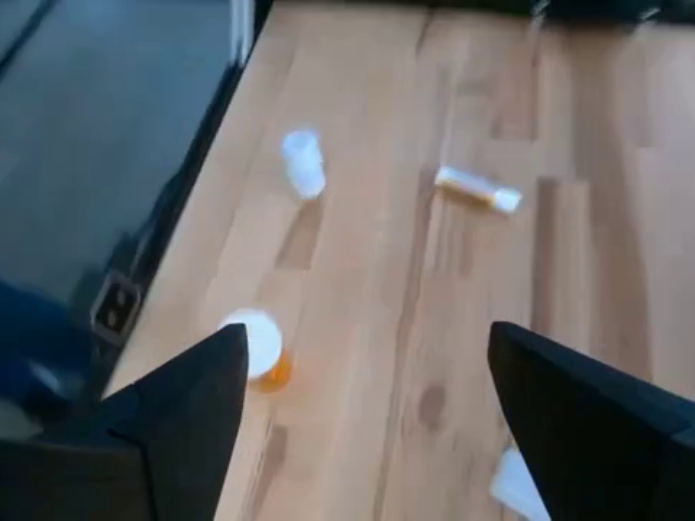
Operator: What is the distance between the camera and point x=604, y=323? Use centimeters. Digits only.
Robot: 36.5
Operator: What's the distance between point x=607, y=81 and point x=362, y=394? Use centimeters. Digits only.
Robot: 39.3
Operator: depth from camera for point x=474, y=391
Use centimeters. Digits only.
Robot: 34.8
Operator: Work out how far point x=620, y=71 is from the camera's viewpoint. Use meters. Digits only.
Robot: 0.479
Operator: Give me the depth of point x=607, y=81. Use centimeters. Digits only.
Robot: 47.4
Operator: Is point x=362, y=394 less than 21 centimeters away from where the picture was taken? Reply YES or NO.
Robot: NO.
